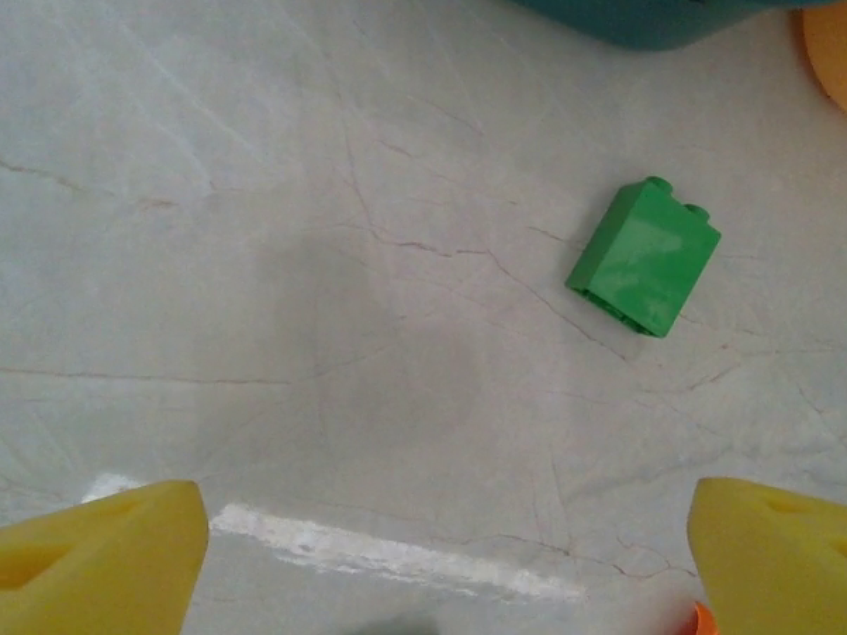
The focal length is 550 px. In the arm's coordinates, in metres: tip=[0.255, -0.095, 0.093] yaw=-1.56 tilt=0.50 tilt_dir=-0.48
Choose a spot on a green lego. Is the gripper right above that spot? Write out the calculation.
Green lego: at (639, 269)
Where the gripper would land: (381, 412)
Error right in the image ≈ 0.075 m
Error up in the image ≈ 0.043 m
Image right, in the arm's axes = (cos(yaw), sin(yaw)) = (cos(-1.56), sin(-1.56)) = (0.011, -1.000)
Image up, in the arm's axes = (-sin(yaw), cos(yaw)) = (1.000, 0.011)
Move = error right × image right + error up × image up = 0.075 × (0.011, -1.000) + 0.043 × (1.000, 0.011) = (0.044, -0.075) m
Target = tip + move = (0.255, -0.095) + (0.044, -0.075) = (0.299, -0.170) m
Distance to move = √(0.044² + (-0.075)²) = 0.087 m
Lined up (within 0.02 m)? 0.087 ≥ 0.02, so no
